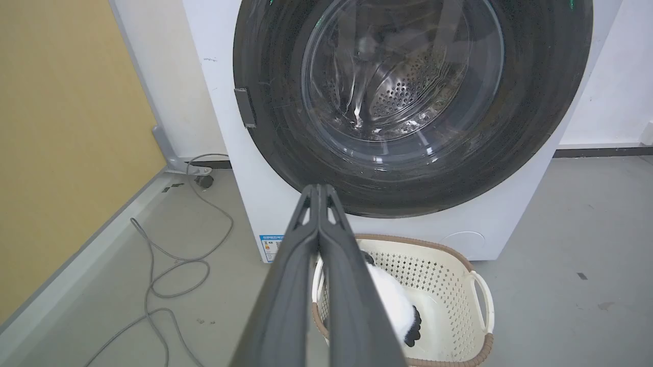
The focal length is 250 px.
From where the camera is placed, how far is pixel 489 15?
1.063 ft

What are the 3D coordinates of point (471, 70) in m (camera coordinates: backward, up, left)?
(-0.381, 0.166, -0.227)

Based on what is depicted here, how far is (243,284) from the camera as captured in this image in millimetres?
665

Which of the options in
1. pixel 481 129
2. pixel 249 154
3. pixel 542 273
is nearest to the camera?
pixel 481 129

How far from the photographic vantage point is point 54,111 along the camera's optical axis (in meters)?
0.622

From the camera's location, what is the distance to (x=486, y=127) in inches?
15.44

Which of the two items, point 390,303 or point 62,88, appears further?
point 62,88

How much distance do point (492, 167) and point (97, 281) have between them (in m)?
1.049

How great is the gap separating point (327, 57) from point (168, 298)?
709 mm

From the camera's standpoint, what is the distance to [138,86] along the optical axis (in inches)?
35.15

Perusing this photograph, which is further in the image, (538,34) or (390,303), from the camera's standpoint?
(390,303)

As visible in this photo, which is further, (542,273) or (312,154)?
(542,273)

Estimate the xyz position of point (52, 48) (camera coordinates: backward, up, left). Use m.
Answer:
(-0.603, 0.339, 0.715)

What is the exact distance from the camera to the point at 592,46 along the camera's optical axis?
13.25 inches

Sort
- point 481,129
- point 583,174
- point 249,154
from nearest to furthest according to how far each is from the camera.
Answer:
point 481,129, point 249,154, point 583,174

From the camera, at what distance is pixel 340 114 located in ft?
1.503

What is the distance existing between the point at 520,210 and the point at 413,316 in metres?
0.322

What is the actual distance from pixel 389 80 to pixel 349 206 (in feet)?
0.768

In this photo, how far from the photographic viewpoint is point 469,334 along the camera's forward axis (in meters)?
0.437

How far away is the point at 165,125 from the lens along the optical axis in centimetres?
103.5

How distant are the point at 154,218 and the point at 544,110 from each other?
3.743 feet

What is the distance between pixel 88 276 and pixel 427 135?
1.016m

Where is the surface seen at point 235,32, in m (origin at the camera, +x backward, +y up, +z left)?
(-0.335, 0.198, 0.123)
